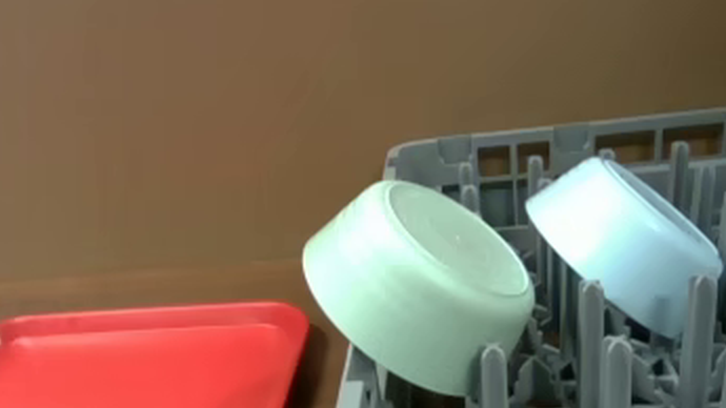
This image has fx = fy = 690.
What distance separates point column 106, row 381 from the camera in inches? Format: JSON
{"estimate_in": 18.8}
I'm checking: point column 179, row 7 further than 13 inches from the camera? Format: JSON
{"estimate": true}
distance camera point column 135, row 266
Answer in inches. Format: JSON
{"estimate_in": 26.4}
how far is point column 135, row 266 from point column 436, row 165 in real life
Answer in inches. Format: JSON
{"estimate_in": 12.3}
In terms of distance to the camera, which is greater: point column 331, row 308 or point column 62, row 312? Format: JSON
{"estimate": "point column 62, row 312"}
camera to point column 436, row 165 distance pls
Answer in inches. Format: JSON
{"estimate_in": 23.3}
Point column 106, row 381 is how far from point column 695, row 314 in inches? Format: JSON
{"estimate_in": 15.1}
